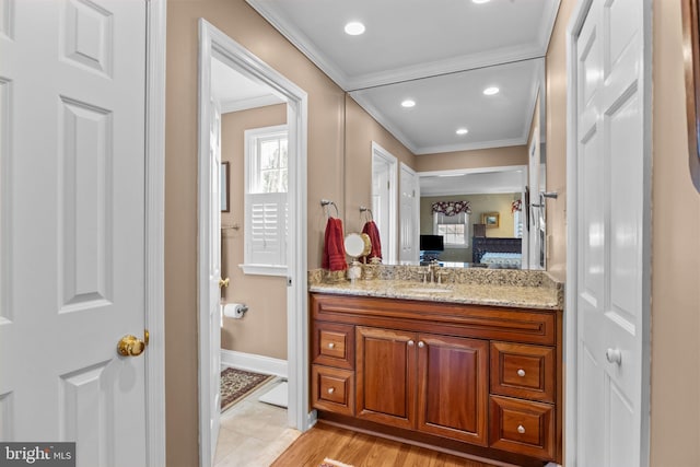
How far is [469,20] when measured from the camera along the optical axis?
2.02m

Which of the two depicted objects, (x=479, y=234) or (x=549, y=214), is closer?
(x=549, y=214)

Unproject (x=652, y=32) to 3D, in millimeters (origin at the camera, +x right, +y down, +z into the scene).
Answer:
(667, -444, 766)

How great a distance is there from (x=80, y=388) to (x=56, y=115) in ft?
2.66

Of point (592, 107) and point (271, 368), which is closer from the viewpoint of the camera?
point (592, 107)

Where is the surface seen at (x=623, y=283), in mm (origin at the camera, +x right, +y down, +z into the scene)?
(764, 140, 968)

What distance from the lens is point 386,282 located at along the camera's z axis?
2.65 metres

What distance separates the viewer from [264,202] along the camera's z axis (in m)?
3.28

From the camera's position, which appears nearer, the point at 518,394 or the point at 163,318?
the point at 163,318

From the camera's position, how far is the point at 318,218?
8.15ft

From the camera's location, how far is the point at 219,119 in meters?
2.16

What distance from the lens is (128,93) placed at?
1192 mm

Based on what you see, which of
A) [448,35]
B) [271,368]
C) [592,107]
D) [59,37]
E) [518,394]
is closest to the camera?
[59,37]

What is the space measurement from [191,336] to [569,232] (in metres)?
1.71

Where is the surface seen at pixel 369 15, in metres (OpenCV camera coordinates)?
(0.11, -1.26, 2.01)

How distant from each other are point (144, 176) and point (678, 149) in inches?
58.7

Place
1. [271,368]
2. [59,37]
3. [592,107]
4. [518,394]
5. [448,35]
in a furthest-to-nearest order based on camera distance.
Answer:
[271,368] → [448,35] → [518,394] → [592,107] → [59,37]

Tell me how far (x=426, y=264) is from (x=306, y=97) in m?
1.50

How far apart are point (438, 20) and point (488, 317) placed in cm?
173

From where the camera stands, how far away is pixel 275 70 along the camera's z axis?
2.01 metres

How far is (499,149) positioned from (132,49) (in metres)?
2.27

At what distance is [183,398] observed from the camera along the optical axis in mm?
1444

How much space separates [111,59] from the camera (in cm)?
114
